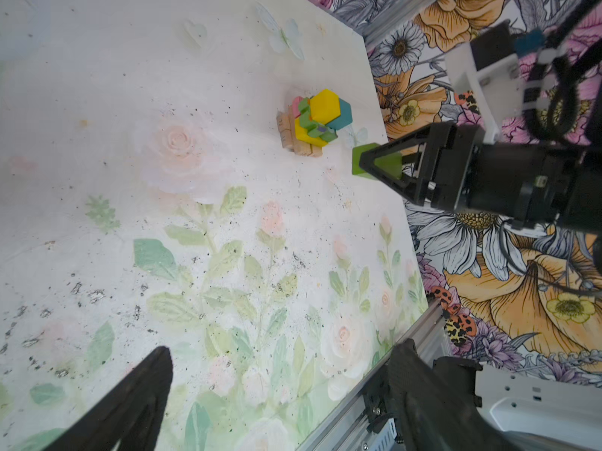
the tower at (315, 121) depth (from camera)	37.1 centimeters.
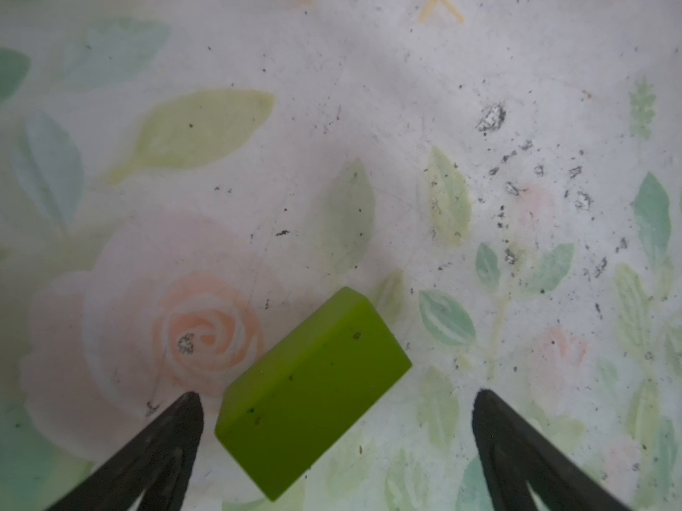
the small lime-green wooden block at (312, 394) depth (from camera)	9.3 centimeters.
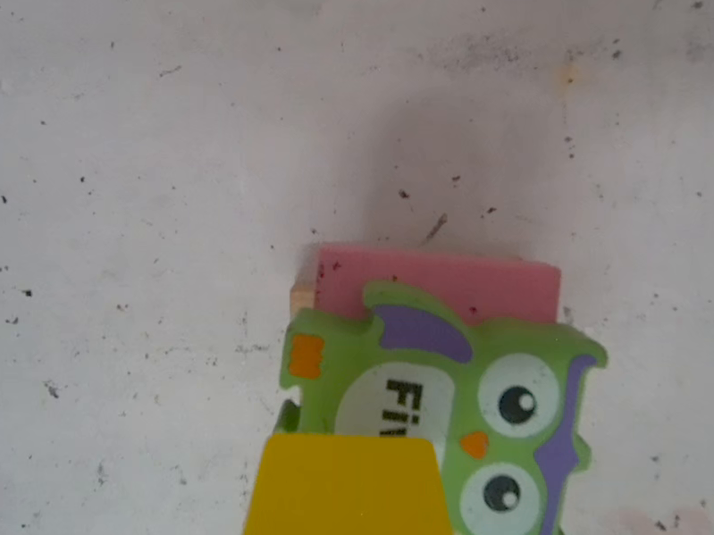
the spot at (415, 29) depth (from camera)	18.3 centimeters.
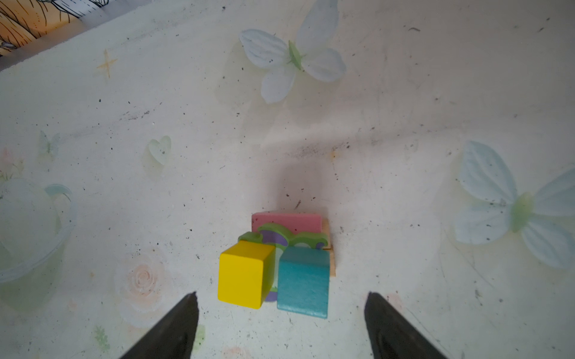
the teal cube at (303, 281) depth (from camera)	11.9 centimeters.
